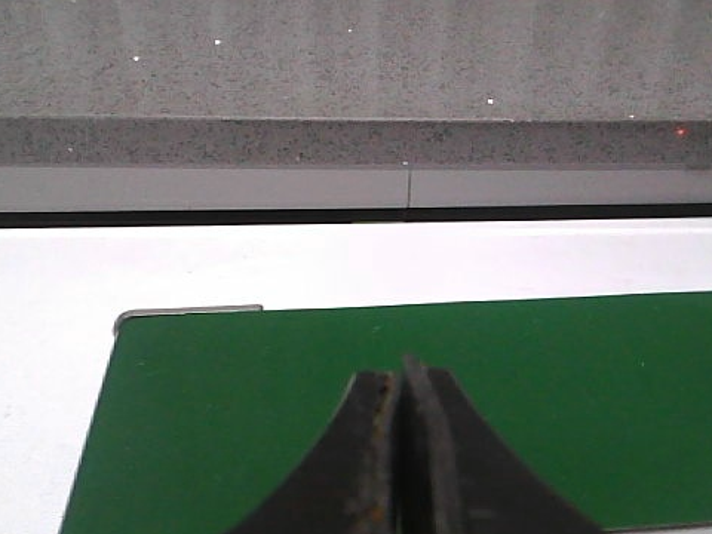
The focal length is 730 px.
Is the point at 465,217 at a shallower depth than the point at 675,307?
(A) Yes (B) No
(B)
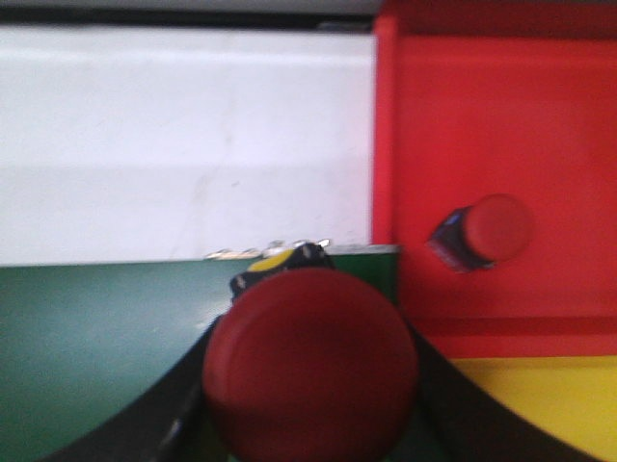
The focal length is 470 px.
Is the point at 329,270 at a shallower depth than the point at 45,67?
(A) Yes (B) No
(A)
